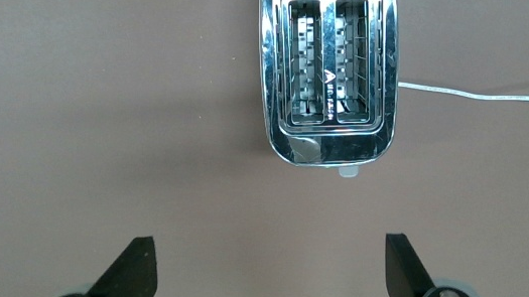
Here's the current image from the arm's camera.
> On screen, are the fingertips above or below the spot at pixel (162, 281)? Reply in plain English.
The fingertips appear above the spot at pixel (162, 281) in the photo.
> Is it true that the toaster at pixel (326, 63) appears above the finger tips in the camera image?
Yes.
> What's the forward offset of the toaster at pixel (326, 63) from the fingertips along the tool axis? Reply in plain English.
Along where the gripper points, the separation between its tips and the toaster at pixel (326, 63) is 288 mm.
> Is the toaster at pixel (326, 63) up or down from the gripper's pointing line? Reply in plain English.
In the tool frame, pointing straight at the toaster at pixel (326, 63) requires the gripper to move up.
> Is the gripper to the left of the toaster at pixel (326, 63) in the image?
yes
